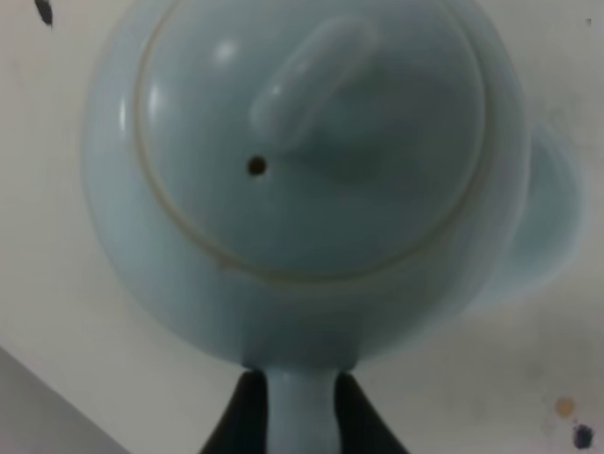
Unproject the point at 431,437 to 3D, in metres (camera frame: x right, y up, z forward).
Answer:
(0.050, -0.082, 0.280)

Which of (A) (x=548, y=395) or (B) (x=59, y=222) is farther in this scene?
(B) (x=59, y=222)

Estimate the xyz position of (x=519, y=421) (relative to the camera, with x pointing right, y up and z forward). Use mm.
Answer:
(77, -69, 256)

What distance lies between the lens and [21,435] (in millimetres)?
386

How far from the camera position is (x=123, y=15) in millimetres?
243

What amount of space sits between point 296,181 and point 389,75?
37 millimetres

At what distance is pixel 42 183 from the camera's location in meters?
0.31

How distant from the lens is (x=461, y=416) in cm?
26.7

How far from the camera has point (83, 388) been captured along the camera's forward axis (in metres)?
0.37

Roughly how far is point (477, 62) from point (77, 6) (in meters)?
0.14

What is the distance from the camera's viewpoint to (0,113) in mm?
298

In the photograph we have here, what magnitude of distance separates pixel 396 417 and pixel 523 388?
55 millimetres

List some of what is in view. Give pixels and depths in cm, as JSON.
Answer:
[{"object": "teapot", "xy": [308, 165], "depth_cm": 18.7}]

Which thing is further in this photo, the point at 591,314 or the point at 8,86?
the point at 8,86

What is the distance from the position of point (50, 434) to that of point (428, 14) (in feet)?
1.03

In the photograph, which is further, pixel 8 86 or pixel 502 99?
pixel 8 86

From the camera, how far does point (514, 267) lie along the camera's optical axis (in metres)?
0.23

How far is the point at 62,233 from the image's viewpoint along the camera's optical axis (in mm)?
320
